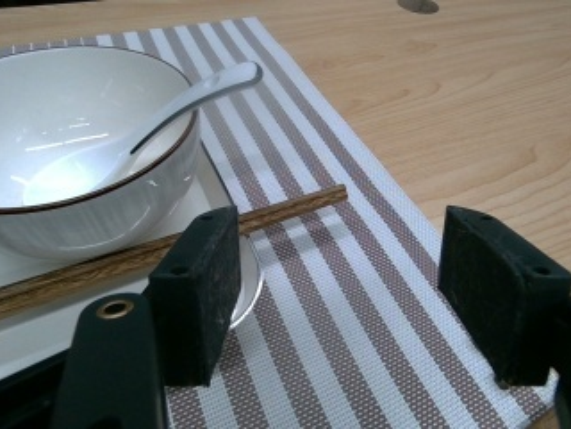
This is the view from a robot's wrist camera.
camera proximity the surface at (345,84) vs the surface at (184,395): the surface at (184,395)
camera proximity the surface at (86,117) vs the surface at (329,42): the surface at (86,117)
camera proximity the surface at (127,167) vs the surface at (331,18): the surface at (127,167)
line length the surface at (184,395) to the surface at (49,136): 0.146 meters
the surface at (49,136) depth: 0.204 meters
